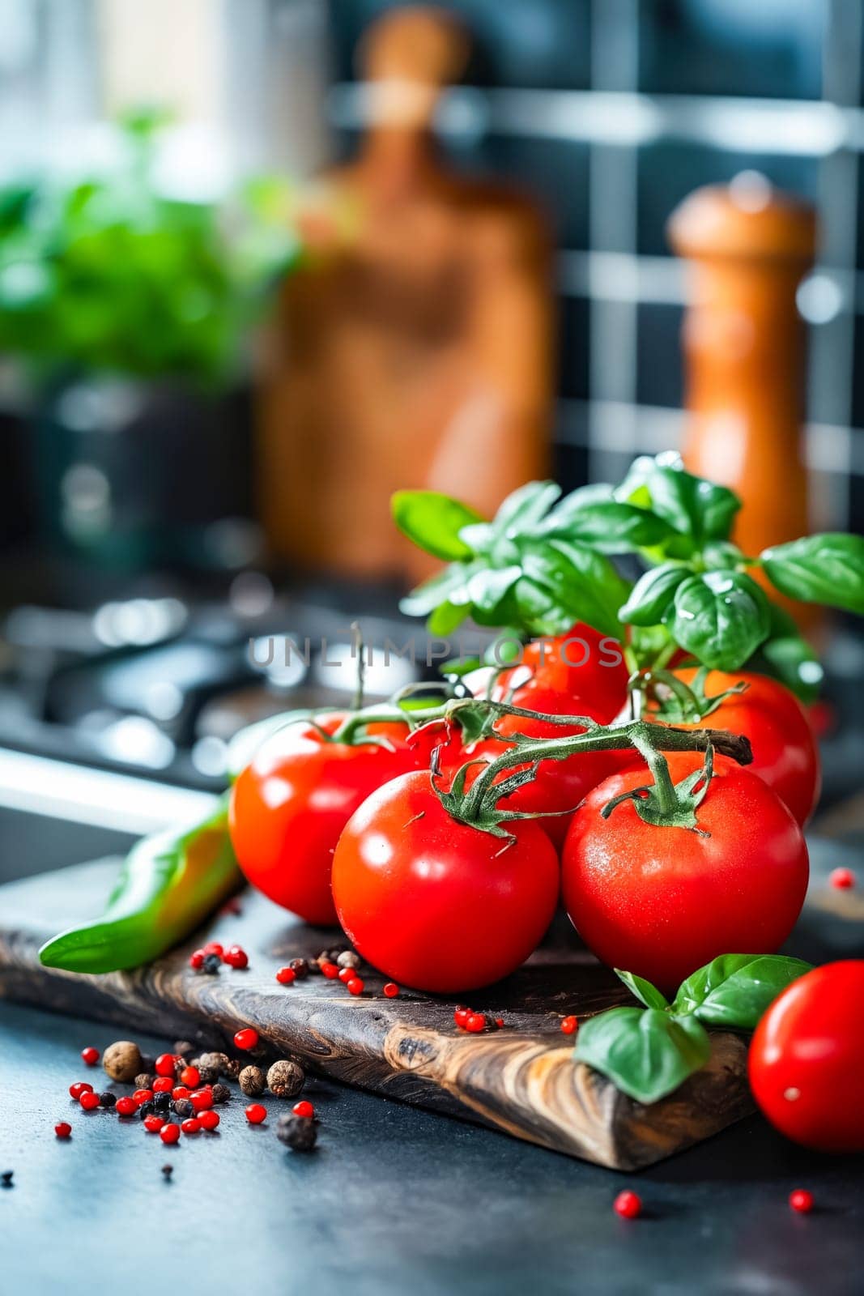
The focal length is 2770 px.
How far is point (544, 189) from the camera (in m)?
1.487
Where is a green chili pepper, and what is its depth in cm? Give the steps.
Pixel: (153, 900)
Edges: (65, 969), (228, 837)
Size in pixels = sqrt((228 - 65)^2 + (969 - 837)^2) = 210 px
Real size: about 6.4 cm
Distance from the camera = focal length * real size / size in pixels = 2770 * 6.4 / 210 = 84.4 cm
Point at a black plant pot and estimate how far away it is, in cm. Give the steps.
Pixel: (145, 472)
Edges: (34, 454), (248, 492)
Size in pixels = sqrt((248 - 34)^2 + (492 - 454)^2) = 217 px
Real size: about 12.5 cm
Distance from the camera = focal length * real size / size in pixels = 2770 * 12.5 / 217 = 159.6 cm
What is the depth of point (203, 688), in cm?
128.2
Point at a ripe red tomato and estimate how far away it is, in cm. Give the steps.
Pixel: (684, 874)
Edges: (565, 897), (806, 850)
Size in pixels = sqrt((806 - 565)^2 + (897 - 850)^2) = 246 px
Real size: about 6.7 cm
Distance from the camera = focal length * real size / size in pixels = 2770 * 6.7 / 246 = 75.4 cm
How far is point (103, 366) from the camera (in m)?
1.570
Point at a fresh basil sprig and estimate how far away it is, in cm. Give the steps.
Pixel: (682, 1021)
Edges: (593, 1068), (801, 959)
Size in pixels = sqrt((801 - 593)^2 + (1068 - 959)^2) = 235 px
Real size: about 6.2 cm
Distance from the camera = focal length * real size / size in pixels = 2770 * 6.2 / 235 = 73.1 cm
